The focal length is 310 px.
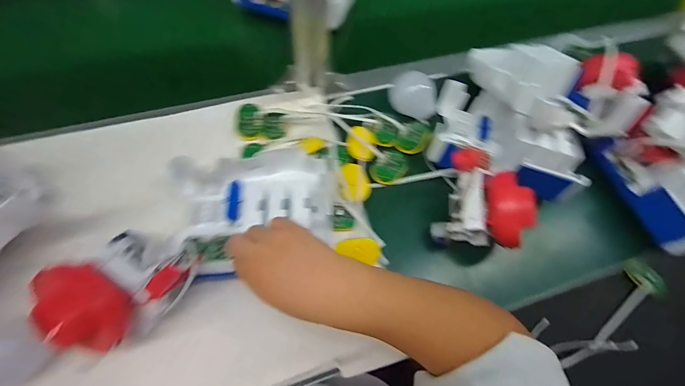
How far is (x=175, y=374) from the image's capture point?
33.9cm

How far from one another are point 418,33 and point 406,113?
562mm

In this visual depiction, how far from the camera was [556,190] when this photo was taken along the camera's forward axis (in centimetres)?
38.7

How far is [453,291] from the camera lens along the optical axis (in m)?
0.290

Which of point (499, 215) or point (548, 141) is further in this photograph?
point (548, 141)

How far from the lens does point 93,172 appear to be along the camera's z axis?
41.4 centimetres

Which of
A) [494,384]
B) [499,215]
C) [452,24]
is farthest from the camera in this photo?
[452,24]

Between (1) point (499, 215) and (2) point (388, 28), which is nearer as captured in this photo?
(1) point (499, 215)

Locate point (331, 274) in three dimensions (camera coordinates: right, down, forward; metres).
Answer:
(-0.010, 0.075, 0.285)

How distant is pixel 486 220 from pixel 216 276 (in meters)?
0.298

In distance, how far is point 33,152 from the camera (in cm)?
39.6

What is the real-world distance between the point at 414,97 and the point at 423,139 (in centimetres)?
6.3

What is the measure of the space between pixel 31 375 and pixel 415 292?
370 mm

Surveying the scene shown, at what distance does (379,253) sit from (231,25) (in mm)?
556

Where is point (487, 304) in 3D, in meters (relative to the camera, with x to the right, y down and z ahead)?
(0.131, 0.101, 0.280)

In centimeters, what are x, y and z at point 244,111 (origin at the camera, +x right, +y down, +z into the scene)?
(-13.5, -11.2, 42.7)

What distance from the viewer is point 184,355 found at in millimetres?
344

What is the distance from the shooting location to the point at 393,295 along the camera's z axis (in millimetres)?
288

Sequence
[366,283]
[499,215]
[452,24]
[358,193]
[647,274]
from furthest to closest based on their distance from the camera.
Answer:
[452,24], [647,274], [358,193], [499,215], [366,283]

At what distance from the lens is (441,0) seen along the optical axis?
2.778 feet

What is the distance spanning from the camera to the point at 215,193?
0.380 meters

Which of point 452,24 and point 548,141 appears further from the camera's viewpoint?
point 452,24

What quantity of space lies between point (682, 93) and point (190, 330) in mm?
660
